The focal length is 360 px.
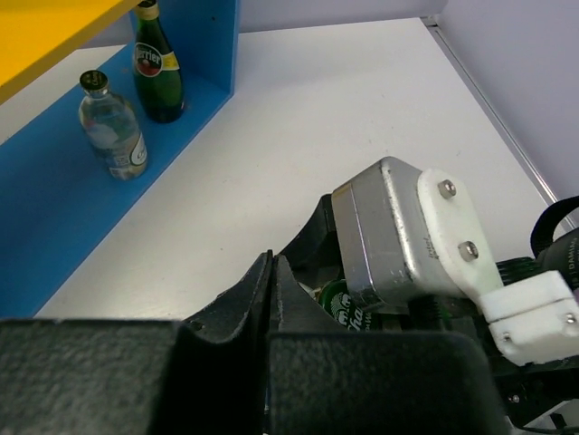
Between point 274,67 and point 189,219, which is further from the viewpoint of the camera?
point 274,67

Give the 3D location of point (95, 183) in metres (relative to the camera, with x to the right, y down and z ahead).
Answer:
(-0.276, -0.052, 0.503)

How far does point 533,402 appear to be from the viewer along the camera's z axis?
48.6 cm

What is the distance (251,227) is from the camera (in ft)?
1.738

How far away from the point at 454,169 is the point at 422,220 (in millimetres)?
627

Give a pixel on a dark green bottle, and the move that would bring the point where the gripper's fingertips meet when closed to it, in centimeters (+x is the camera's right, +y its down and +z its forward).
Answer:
(156, 68), offset (-16.8, -21.8, 31.6)

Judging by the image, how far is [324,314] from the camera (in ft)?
0.277

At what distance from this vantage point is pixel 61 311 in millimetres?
437

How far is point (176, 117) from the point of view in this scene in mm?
565

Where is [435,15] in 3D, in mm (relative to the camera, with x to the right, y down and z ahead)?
(362, -500, 859)

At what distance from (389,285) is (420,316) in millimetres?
13

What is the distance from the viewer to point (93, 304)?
44.6cm

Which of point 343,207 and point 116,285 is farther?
point 116,285

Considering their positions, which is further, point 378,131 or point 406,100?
point 406,100

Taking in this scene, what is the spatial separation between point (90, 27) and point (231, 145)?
1.021ft

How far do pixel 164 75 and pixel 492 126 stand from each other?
0.637 m

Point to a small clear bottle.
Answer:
(113,127)

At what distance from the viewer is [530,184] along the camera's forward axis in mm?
678

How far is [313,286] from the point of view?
214 mm
